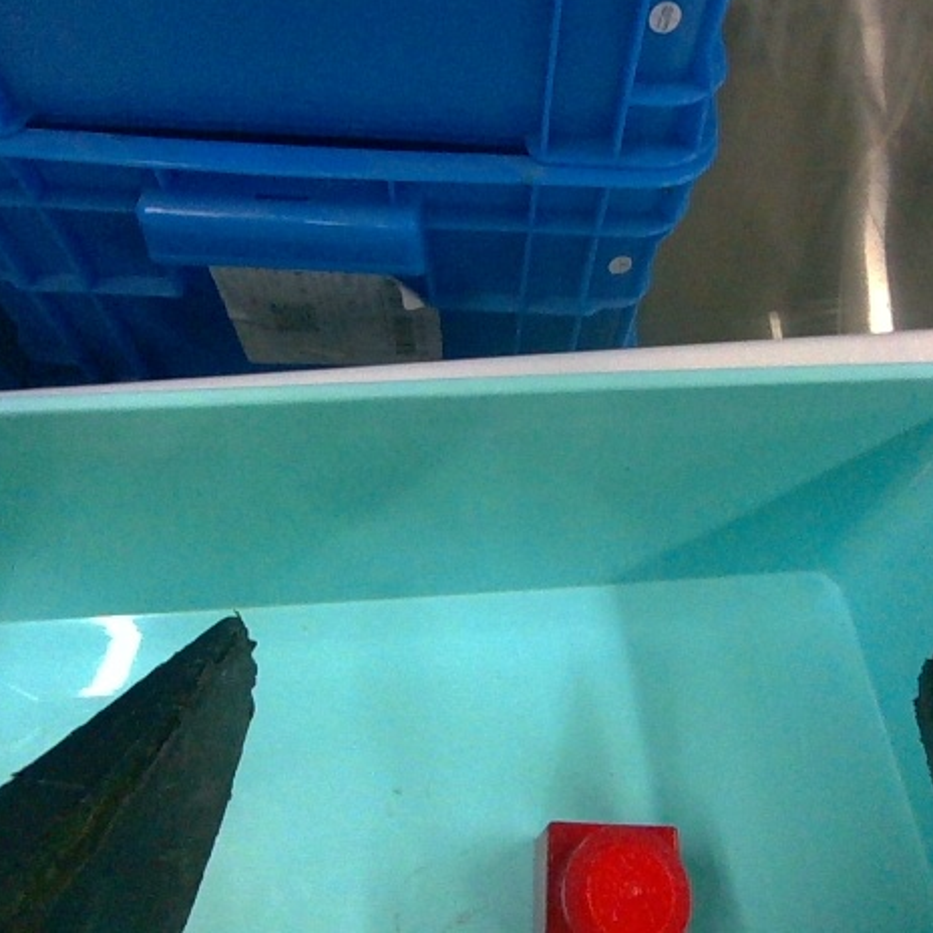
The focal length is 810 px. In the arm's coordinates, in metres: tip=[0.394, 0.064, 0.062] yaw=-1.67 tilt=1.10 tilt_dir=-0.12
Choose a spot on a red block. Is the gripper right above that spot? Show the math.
Red block: at (618, 879)
Where the gripper would land: (529, 834)
Offset right in the picture ≈ 0.015 m
Offset up in the picture ≈ -0.017 m
Picture right, in the arm's axes = (cos(yaw), sin(yaw)) = (cos(-1.67), sin(-1.67)) = (-0.099, -0.995)
Picture up, in the arm's axes = (-sin(yaw), cos(yaw)) = (0.995, -0.099)
Move = offset right × picture right + offset up × picture up = 0.015 × (-0.099, -0.995) + (-0.017) × (0.995, -0.099) = (-0.018, -0.013) m
New position = tip + move = (0.394, 0.064) + (-0.018, -0.013) = (0.376, 0.051) m
Distance to move = √((-0.018)² + (-0.013)²) = 0.022 m
Lined up (within 0.02 m)? 0.022 ≥ 0.02, so no
